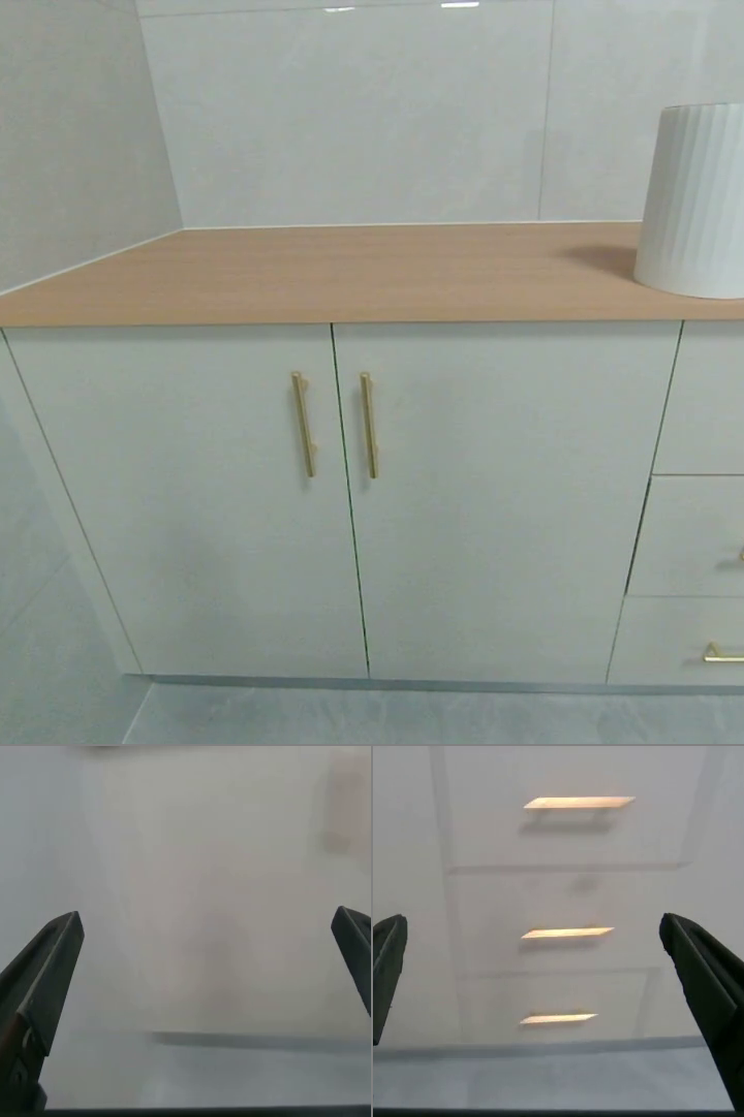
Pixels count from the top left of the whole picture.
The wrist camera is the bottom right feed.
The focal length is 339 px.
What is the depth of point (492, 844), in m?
0.553
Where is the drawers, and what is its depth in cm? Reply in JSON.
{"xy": [579, 803], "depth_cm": 51.8}
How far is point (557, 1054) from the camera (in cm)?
86.1
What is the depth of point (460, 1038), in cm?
82.0
